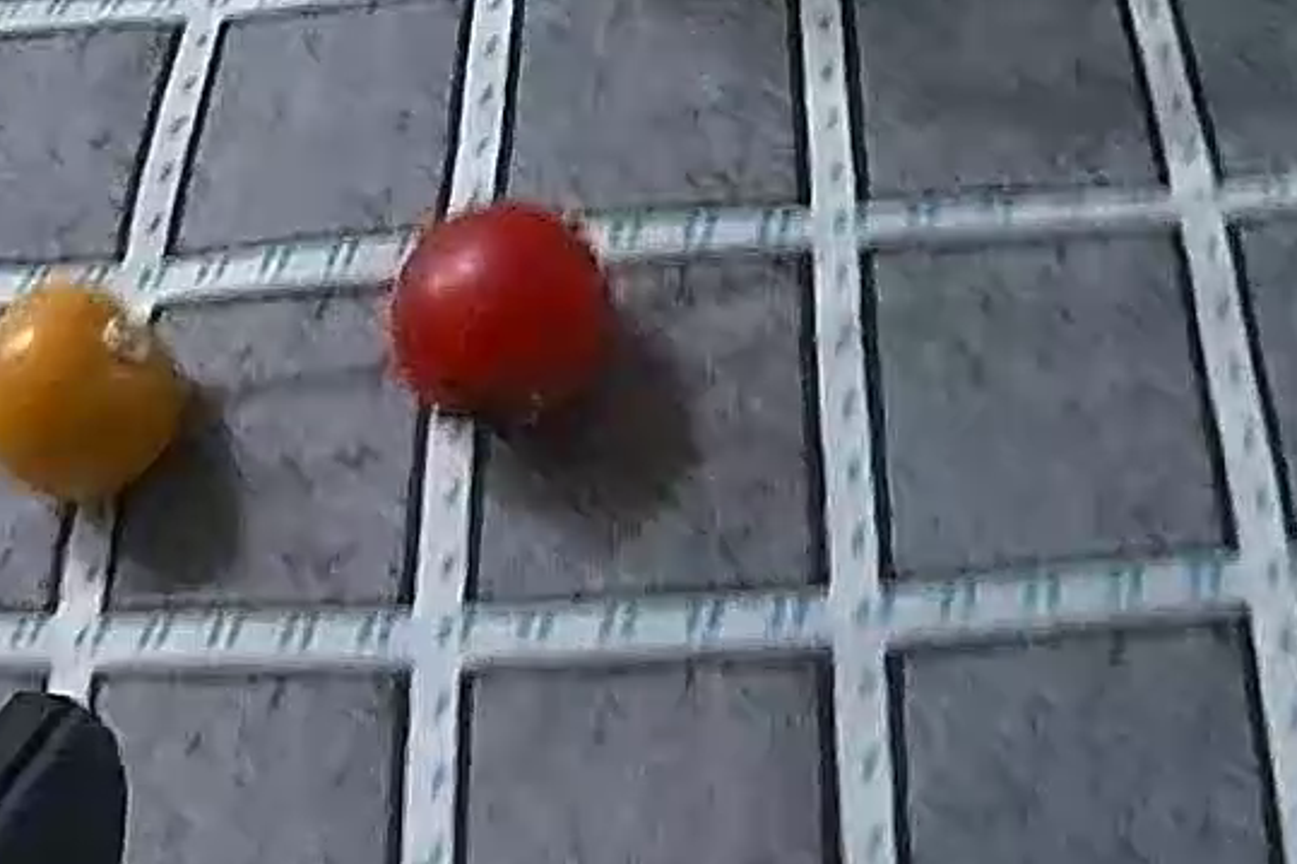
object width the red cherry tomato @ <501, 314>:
2.1 centimeters
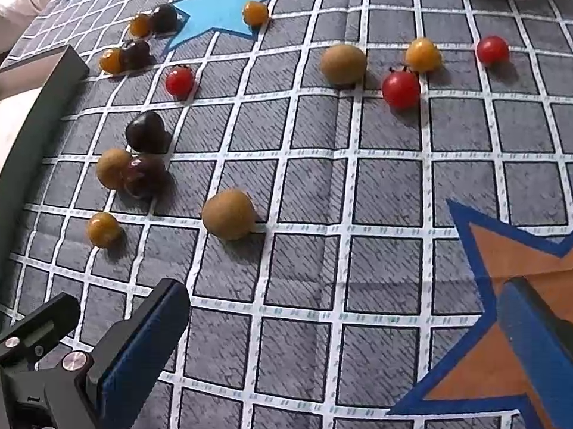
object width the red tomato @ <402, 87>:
2.1 centimeters
